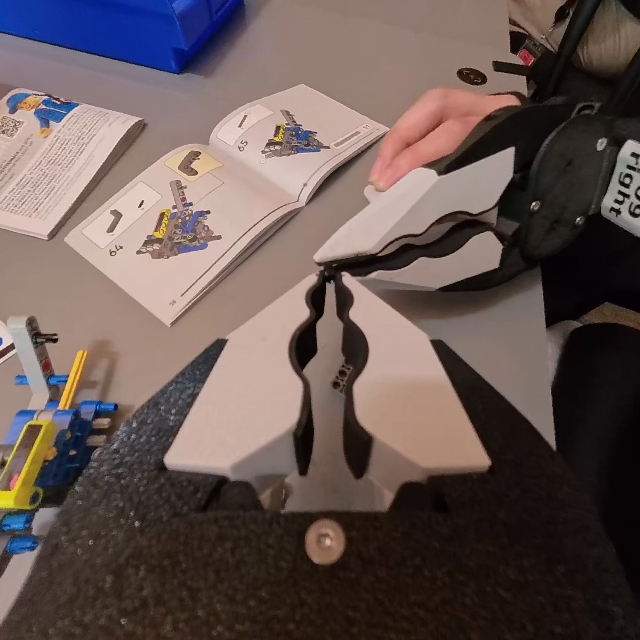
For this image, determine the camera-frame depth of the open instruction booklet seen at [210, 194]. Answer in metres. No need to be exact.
0.24 m.
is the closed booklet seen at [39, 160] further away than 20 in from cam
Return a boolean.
False
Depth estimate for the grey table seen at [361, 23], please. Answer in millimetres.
402 mm.
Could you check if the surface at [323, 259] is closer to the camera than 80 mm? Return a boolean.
False
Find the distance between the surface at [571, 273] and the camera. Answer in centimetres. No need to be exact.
29 cm.
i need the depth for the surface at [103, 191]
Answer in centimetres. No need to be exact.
25 cm.
